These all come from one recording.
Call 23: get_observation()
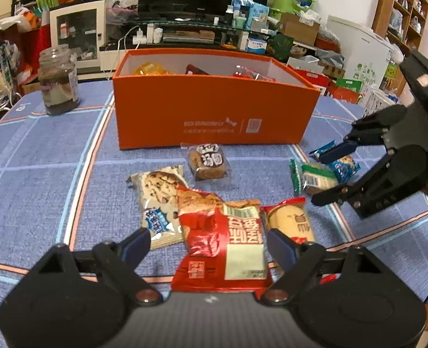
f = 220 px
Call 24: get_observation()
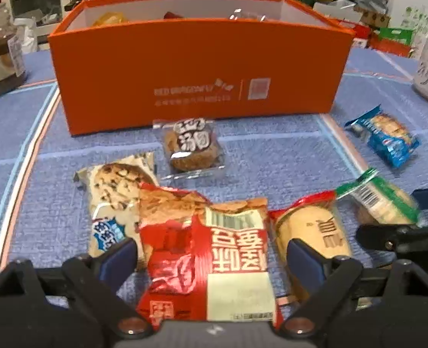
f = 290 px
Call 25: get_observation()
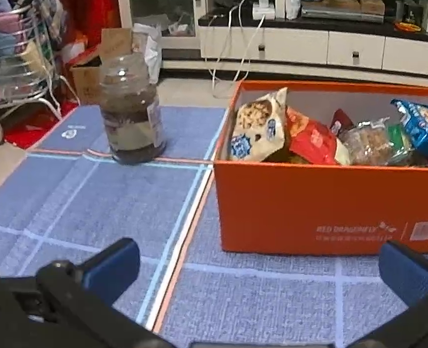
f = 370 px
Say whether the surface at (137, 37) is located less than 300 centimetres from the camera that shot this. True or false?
True.
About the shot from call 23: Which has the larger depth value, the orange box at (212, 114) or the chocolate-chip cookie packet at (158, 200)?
The orange box.
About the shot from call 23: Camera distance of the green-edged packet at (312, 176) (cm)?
25.7 centimetres.
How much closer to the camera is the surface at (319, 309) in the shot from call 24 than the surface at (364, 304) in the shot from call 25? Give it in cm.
20.7 centimetres.
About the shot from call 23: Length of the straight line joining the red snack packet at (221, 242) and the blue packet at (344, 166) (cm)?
23.3 centimetres.
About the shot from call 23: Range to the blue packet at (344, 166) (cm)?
28.4 centimetres.
